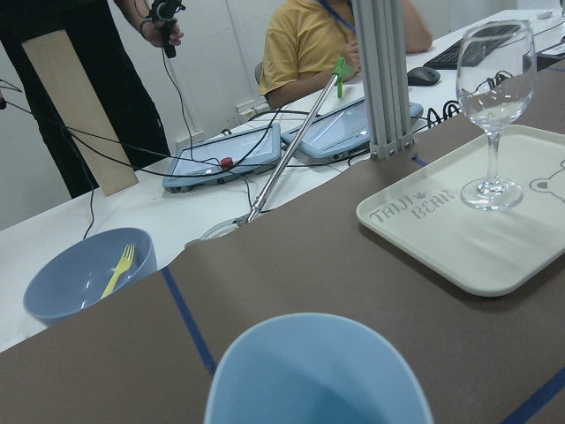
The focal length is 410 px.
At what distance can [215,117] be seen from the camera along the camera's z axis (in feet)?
8.123

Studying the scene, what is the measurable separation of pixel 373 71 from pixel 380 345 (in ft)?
1.588

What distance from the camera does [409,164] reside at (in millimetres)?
616

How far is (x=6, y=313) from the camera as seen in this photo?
0.752 metres

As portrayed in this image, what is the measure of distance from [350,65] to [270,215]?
89.0 cm

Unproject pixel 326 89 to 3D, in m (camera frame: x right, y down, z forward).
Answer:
(0.115, -0.331, 1.089)

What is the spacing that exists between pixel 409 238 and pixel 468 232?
0.212 ft

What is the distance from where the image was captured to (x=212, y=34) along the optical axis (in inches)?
89.98

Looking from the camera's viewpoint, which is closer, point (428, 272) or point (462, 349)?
point (462, 349)

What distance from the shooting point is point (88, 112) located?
3.221 feet

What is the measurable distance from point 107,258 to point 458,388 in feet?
1.897

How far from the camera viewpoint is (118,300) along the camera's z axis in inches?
20.61

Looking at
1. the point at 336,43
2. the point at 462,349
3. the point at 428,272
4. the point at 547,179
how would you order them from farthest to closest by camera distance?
the point at 336,43 > the point at 547,179 > the point at 428,272 > the point at 462,349

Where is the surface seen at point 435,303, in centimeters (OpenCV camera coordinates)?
(14.8, 8.6, 39.8)

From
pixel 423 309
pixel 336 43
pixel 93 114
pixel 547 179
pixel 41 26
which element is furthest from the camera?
pixel 336 43

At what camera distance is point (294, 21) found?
55.76 inches

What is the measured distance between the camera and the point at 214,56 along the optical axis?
2.338m

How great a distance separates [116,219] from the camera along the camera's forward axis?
94.4 cm

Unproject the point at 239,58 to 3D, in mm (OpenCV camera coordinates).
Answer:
(-254, -915, 2413)

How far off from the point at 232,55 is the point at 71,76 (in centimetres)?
157.8

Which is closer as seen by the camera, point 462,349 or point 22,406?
point 462,349

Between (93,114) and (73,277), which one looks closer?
(73,277)

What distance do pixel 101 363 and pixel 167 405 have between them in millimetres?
111
